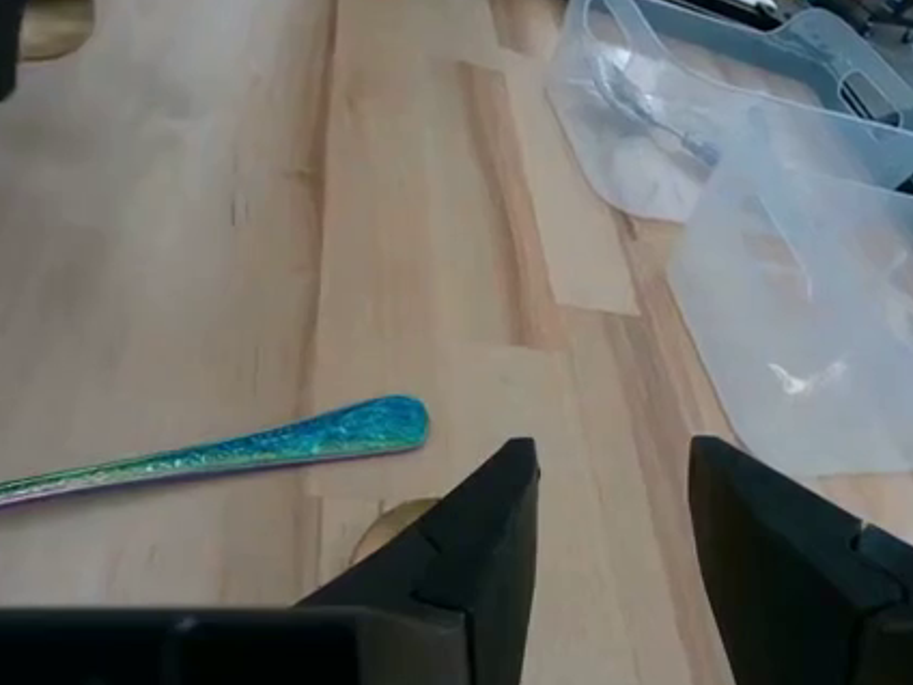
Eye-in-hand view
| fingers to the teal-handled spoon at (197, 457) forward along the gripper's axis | 7 cm |
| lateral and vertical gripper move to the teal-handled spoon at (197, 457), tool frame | 11 cm to the left / 4 cm down |
